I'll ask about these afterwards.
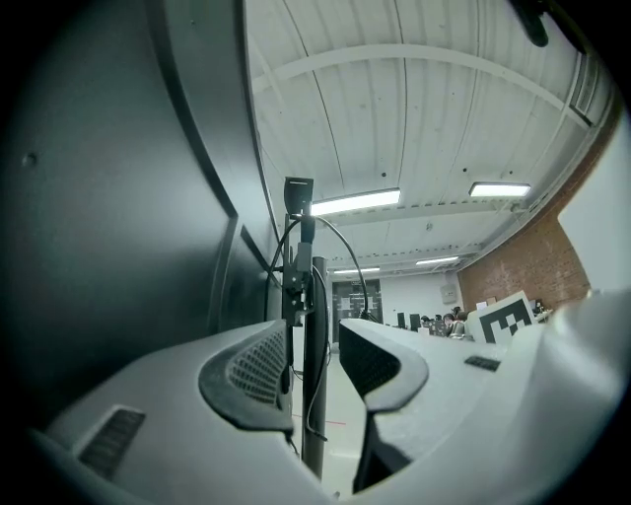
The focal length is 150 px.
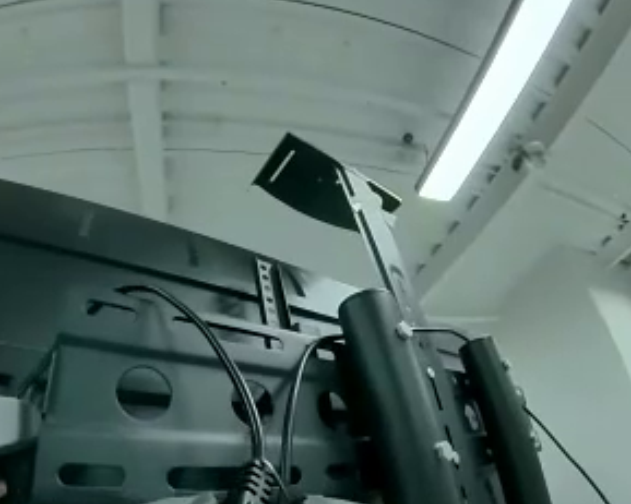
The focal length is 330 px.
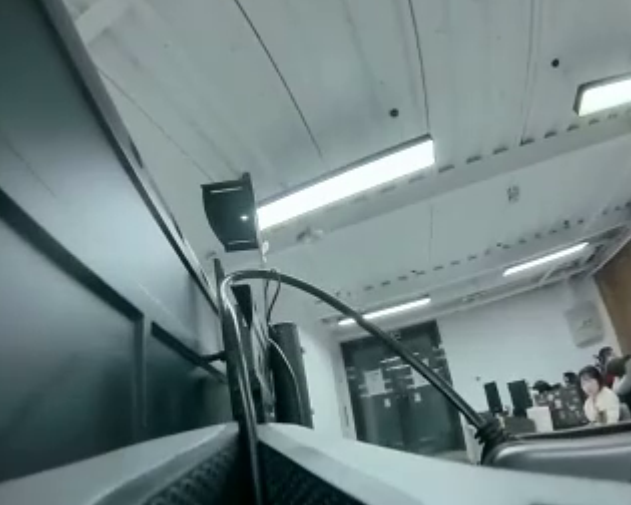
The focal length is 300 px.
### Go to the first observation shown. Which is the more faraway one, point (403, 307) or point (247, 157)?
Point (403, 307) is further away.

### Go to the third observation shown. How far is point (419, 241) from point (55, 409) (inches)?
approx 136.9 in

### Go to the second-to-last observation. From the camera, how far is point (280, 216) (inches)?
Approximately 81.0 in.

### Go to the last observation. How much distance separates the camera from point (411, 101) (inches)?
Maybe 69.5 in.

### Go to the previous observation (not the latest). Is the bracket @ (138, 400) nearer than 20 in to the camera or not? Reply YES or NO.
YES.

